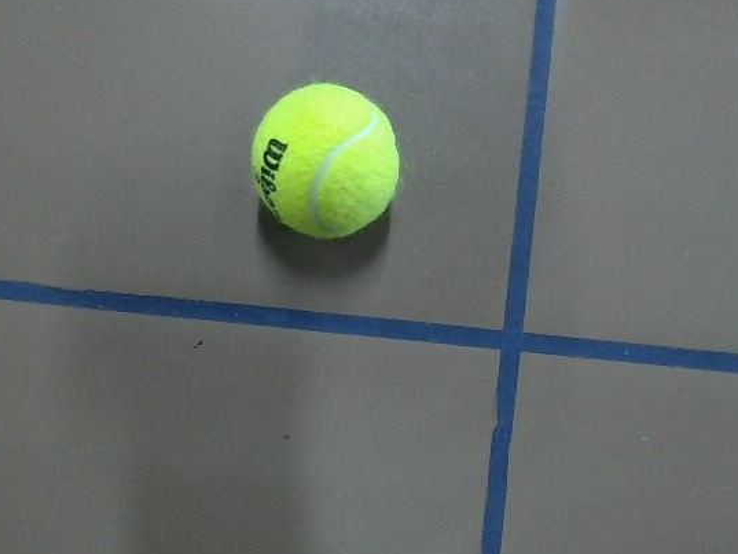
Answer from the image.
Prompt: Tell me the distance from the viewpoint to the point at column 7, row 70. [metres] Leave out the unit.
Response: 0.324

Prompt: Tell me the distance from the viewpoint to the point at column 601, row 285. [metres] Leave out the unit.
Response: 0.326

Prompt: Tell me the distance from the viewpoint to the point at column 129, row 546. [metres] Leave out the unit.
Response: 0.318

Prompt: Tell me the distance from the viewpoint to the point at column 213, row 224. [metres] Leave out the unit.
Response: 0.323

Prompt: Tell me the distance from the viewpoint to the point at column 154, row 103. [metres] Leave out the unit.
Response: 0.325

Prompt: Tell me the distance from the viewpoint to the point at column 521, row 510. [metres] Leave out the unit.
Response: 0.322

